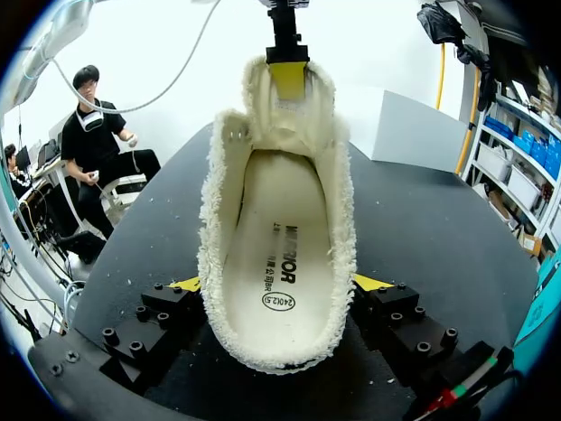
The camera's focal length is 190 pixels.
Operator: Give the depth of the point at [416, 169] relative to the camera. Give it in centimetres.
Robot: 31.6cm
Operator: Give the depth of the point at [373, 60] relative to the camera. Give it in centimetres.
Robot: 93.1cm
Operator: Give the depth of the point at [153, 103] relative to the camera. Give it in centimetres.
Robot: 104.5cm
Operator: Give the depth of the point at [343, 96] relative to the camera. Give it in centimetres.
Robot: 40.7cm
